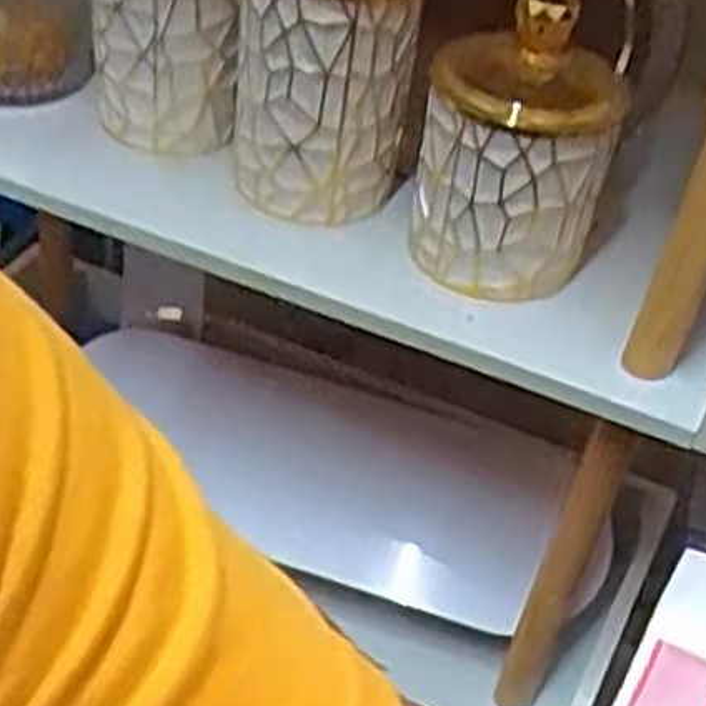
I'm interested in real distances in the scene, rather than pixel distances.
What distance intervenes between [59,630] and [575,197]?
54.1 cm

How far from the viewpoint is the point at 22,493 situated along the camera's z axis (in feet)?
0.71

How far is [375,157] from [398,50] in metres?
0.07

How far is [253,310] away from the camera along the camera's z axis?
107.6cm

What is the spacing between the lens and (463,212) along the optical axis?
2.292 feet

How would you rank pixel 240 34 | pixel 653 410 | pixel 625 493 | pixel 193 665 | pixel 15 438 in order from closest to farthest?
pixel 15 438 → pixel 193 665 → pixel 653 410 → pixel 240 34 → pixel 625 493

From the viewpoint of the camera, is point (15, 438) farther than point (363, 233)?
No

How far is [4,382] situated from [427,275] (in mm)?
551

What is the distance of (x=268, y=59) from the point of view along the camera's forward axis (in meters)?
0.75

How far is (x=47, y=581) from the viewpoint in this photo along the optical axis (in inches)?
8.63

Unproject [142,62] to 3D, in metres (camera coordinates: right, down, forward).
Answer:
(-0.135, -0.184, 0.799)

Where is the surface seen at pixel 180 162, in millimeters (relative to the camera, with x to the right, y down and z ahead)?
(-114, -124, 817)

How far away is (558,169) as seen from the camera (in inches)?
27.77

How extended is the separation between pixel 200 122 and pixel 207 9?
0.232 ft

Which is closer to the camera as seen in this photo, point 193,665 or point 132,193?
point 193,665

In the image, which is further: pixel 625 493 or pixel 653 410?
pixel 625 493

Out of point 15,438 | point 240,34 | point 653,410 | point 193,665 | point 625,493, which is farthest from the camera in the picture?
point 625,493

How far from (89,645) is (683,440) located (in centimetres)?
47.3

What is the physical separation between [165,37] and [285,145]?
0.11 metres

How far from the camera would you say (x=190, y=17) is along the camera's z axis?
0.80m

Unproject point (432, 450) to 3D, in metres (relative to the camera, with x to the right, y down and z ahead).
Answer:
(0.063, 0.078, 0.972)

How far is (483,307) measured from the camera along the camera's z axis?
71.7 centimetres

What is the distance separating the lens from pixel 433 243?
736mm
